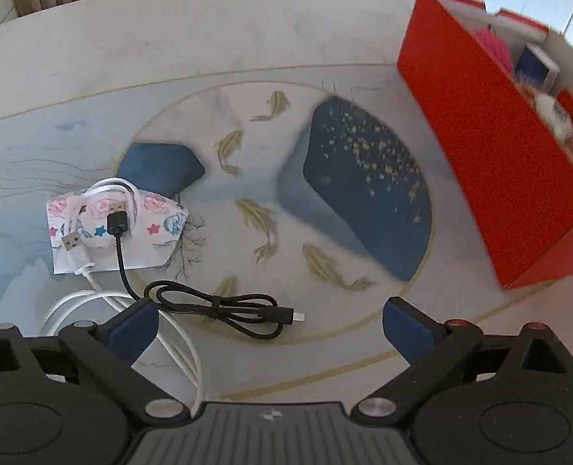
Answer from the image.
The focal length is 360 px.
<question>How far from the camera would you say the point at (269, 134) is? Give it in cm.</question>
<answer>29.9</answer>
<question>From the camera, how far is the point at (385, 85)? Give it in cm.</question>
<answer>36.1</answer>
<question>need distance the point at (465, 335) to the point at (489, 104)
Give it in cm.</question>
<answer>21.5</answer>
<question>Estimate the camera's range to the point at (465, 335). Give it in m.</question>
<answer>0.087</answer>
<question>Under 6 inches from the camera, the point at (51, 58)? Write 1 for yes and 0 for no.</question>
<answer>0</answer>
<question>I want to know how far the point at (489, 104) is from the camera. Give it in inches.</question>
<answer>9.0</answer>
